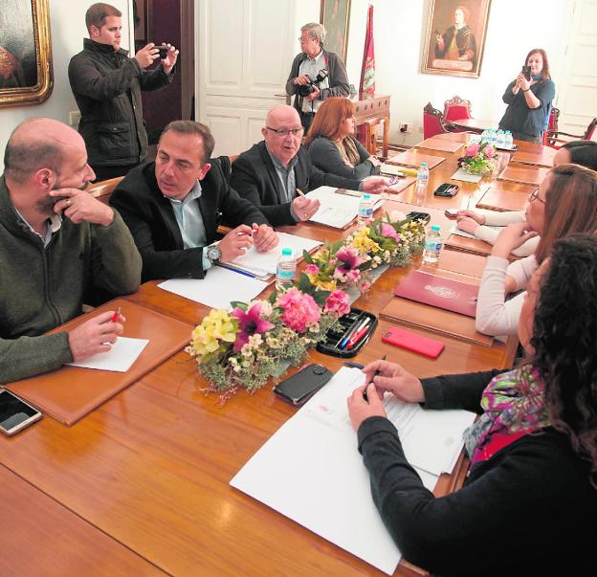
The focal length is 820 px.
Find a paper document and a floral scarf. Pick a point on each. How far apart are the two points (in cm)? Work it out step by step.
Paper document: pixel (216, 288), depth ≈ 257.0 cm
Floral scarf: pixel (509, 408), depth ≈ 179.0 cm
Offset in the image plane ≈ 76.3 cm
Depth offset = 257.0 - 179.0 = 78.0 cm
Total distance = √(offset in the image plane² + depth offset²) = √(76.3² + 78.0²) = 109.1 cm
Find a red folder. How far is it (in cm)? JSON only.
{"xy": [439, 292], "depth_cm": 264.1}
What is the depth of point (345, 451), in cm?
192.5
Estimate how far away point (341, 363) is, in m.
2.230
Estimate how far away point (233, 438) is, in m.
1.956
